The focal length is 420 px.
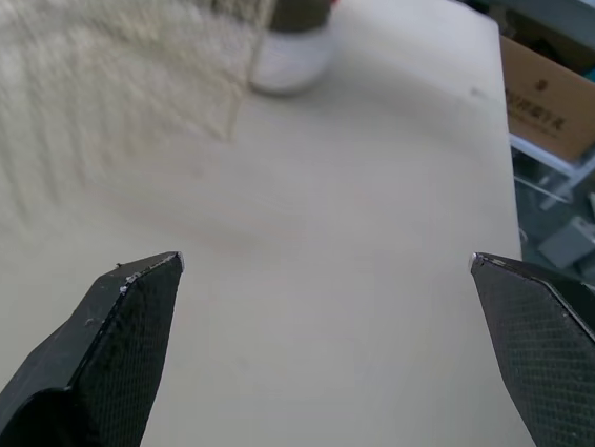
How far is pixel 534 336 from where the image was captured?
7.6cm

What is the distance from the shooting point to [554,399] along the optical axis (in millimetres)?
70

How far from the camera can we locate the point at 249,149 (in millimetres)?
260

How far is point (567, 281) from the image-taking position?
74 mm

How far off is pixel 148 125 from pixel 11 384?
210mm

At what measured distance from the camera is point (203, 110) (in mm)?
269

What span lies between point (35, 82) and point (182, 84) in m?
0.085

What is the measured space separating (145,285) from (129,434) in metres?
0.026

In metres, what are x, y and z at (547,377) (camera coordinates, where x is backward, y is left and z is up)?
(-0.072, -0.043, -0.027)

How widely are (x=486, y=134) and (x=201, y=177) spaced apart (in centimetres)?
27.8

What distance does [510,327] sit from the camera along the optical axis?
84mm

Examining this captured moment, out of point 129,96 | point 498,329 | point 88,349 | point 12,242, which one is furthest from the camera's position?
point 129,96

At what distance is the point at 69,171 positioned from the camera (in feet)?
0.673

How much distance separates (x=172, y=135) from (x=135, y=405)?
201mm

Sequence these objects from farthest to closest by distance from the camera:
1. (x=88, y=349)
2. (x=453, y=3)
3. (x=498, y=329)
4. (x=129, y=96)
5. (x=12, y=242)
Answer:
(x=453, y=3) → (x=129, y=96) → (x=12, y=242) → (x=498, y=329) → (x=88, y=349)

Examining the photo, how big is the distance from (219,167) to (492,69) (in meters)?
0.397

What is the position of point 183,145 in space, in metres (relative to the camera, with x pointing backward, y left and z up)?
(-0.244, 0.067, 0.046)

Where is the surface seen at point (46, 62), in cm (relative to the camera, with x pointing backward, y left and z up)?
(-24.5, 15.0, 9.6)

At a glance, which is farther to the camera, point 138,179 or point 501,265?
point 138,179

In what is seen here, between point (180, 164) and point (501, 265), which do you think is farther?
point (180, 164)

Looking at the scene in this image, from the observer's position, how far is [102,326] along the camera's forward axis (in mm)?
62

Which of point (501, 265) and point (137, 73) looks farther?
point (137, 73)

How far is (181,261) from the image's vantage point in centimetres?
9.6
